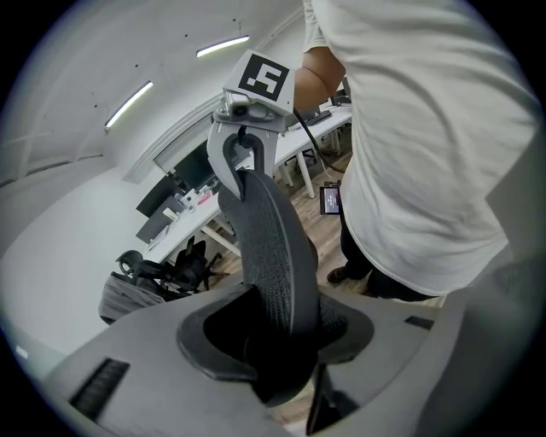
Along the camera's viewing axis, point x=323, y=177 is 207 centimeters out.
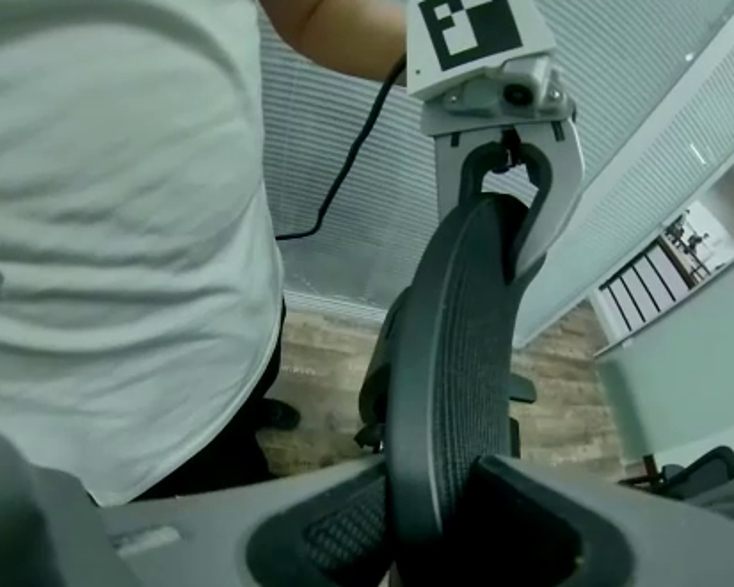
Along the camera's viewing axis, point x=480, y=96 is 14 centimeters out.
